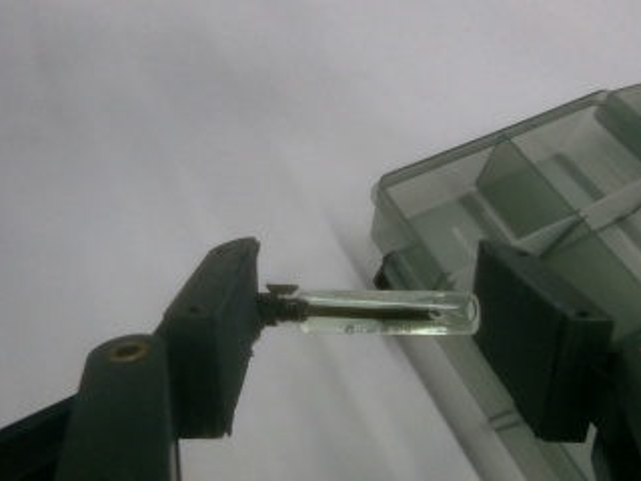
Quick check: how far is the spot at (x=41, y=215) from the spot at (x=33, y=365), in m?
The straight-line distance between the spot at (x=41, y=215) and the spot at (x=33, y=365) is 0.072m.
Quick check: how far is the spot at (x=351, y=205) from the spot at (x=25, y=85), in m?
The straight-line distance between the spot at (x=351, y=205) and the spot at (x=25, y=85) is 0.197m.
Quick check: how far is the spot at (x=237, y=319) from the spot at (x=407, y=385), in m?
The straight-line distance between the spot at (x=237, y=319) and the spot at (x=407, y=385) is 0.112m.
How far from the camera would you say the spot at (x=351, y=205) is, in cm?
Looking through the camera, the spot at (x=351, y=205) is about 21.4cm away.
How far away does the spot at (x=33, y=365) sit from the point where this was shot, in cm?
The camera sees the spot at (x=33, y=365) at a depth of 17.1cm.
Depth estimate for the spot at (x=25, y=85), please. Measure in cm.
The depth of the spot at (x=25, y=85) is 24.5cm.
